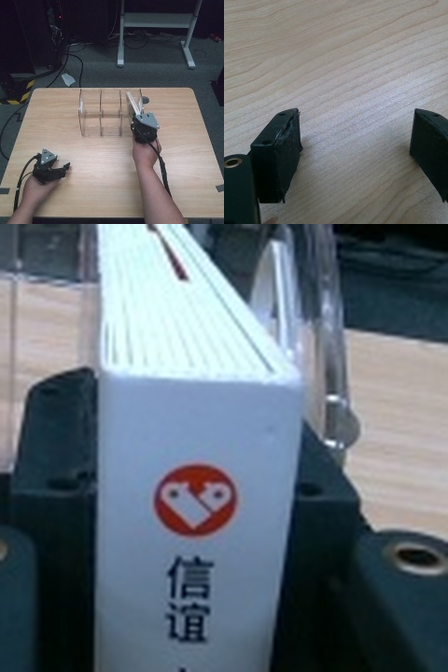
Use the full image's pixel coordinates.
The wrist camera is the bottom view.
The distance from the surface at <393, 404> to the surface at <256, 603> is thirty-one centimetres.
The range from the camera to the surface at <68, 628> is eight centimetres.
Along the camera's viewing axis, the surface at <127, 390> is six centimetres out.
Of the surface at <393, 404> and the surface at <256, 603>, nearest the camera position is the surface at <256, 603>.
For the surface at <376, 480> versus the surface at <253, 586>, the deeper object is the surface at <376, 480>.
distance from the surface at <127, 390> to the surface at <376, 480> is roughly twenty-seven centimetres
